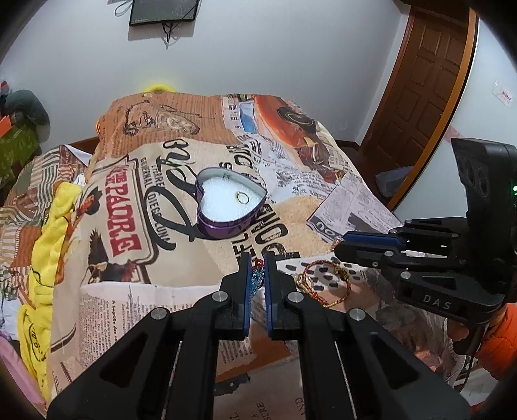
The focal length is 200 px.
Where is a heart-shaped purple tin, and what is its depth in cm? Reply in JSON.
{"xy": [225, 229], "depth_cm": 24.0}
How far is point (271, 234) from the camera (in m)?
0.242
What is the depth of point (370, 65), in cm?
135.6
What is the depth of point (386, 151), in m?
1.723
